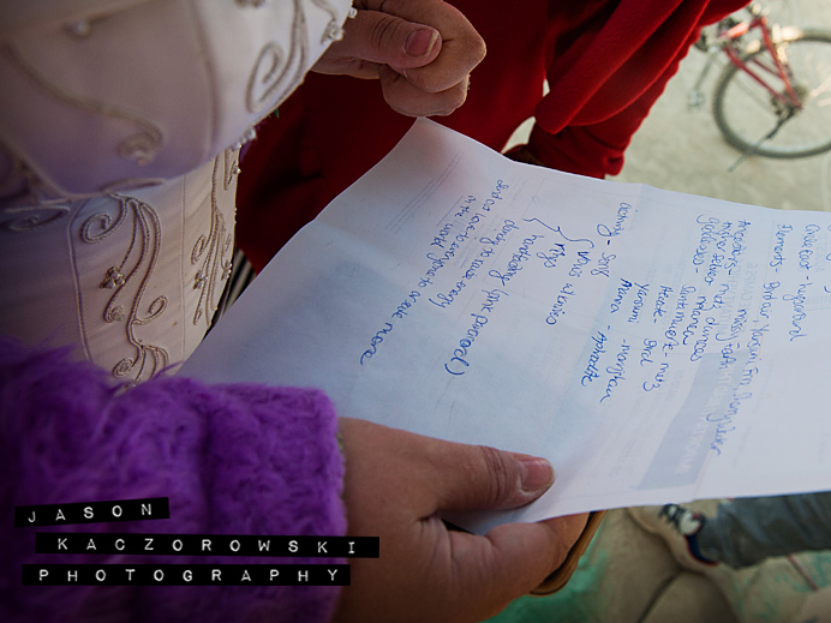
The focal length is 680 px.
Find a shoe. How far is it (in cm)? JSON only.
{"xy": [674, 532], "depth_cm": 150.8}
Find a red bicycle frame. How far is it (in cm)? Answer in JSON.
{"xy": [760, 64], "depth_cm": 246.8}
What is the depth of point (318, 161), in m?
0.974
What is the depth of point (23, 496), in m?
0.417
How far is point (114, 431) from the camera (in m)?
0.438
